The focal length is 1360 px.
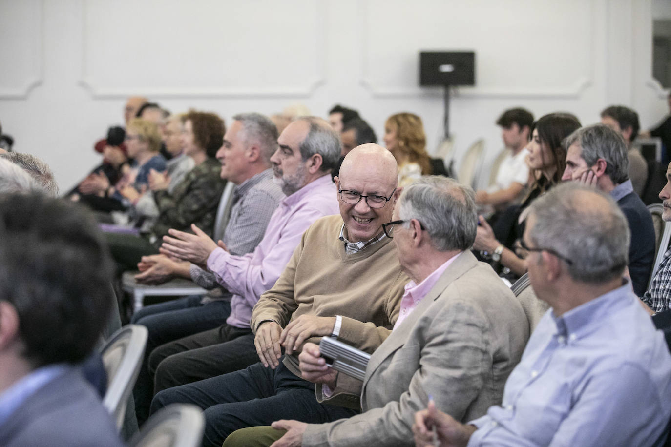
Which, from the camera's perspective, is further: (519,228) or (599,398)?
(519,228)

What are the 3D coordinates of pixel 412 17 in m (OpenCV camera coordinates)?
(0.84, -2.23, 14.73)

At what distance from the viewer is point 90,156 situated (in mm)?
15133

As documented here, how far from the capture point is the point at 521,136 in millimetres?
10336

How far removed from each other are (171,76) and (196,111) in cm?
634

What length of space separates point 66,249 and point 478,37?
1336 centimetres

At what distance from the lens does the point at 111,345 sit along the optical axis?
262 centimetres

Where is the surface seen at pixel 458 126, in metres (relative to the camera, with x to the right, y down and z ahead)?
(1.36, -1.07, 14.98)

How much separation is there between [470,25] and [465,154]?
73.5 inches

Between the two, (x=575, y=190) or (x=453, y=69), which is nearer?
(x=575, y=190)

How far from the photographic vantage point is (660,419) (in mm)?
2463

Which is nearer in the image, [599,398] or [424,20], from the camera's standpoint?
[599,398]

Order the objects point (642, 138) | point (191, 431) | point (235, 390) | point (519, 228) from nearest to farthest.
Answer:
1. point (191, 431)
2. point (235, 390)
3. point (519, 228)
4. point (642, 138)

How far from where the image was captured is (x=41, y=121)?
48.5 ft

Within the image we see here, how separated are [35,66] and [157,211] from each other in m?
6.82

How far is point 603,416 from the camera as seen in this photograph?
2322mm

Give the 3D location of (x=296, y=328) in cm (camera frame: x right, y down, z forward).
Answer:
(-11, 29, 377)

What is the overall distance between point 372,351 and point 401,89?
11.3 metres

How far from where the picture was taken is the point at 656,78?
15031mm

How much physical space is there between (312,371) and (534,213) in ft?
3.47

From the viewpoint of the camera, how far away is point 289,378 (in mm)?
4215

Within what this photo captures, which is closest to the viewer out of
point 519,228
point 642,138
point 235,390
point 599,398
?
point 599,398

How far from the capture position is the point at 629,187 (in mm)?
4687
